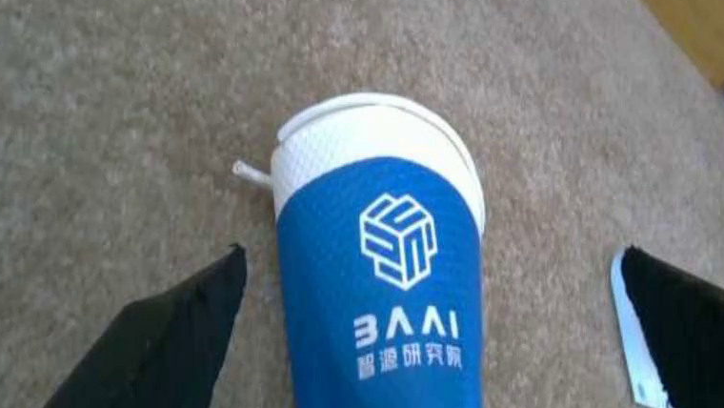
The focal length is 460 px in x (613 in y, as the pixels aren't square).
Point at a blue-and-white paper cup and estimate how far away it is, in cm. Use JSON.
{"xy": [374, 180], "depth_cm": 17.6}
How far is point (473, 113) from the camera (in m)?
0.321
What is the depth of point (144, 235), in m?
0.172
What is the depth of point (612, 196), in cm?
39.5
